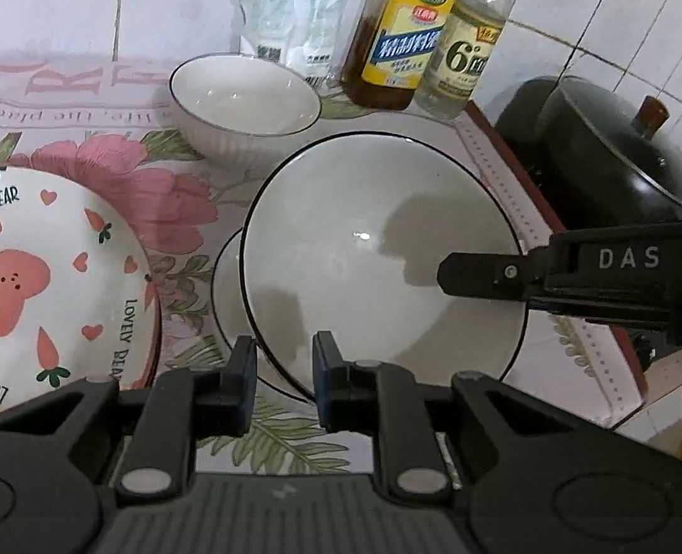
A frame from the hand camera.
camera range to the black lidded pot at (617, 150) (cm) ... 42.6
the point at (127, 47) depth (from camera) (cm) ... 40.2
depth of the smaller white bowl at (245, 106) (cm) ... 37.7
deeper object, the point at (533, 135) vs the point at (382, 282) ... point at (533, 135)
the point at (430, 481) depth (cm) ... 6.4
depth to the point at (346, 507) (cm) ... 5.8
